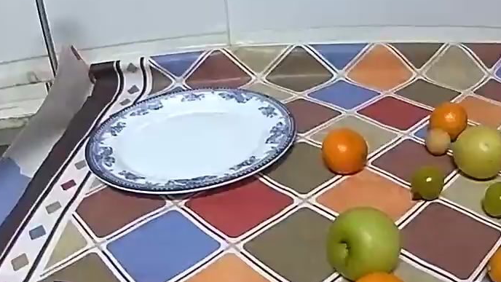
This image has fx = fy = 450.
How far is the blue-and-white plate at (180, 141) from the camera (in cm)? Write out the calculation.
True size: about 21.6 cm
Edges: (86, 154), (294, 126)
Apparent size = sqrt((294 - 86)^2 + (154 - 126)^2) = 210 px
Depth = focal length * true size / apparent size = 450 * 21.6 / 210 = 46.3 cm
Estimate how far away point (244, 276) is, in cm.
30.0
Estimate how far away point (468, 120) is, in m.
0.474
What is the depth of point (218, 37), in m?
0.602
